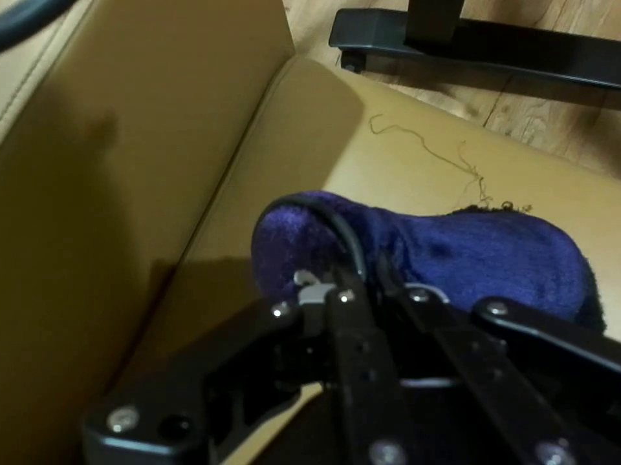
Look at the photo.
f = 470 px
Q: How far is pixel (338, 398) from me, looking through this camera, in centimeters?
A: 9 centimeters
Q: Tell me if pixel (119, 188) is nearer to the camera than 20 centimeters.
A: no
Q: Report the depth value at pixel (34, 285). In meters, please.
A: 0.28 meters
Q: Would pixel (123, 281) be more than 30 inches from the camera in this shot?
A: no
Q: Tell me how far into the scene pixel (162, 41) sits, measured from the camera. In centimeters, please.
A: 29 centimeters
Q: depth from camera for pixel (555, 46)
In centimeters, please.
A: 79 centimeters
